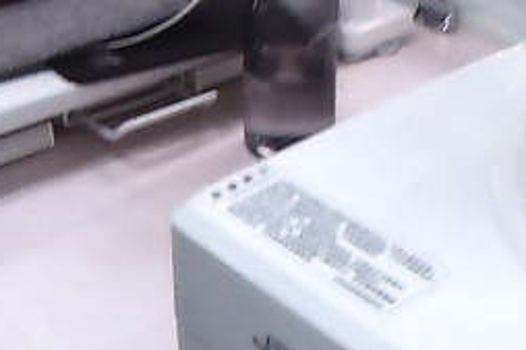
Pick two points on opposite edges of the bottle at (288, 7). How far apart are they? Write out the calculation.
Real size ≈ 6.0 cm
Edges: (249, 7), (336, 7)
Size in the image = 336 − 249 = 87 px
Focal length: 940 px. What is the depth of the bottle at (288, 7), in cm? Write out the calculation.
Depth = focal length × real size / size in the image = 940 × 6.0 / 87 = 64.8 cm
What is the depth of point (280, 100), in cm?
68.9
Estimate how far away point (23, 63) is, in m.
0.67
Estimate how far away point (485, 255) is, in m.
0.28
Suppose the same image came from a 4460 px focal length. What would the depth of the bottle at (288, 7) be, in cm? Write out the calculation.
Depth = focal length × real size / size in the image = 4460 × 6.0 / 87 = 307.6 cm
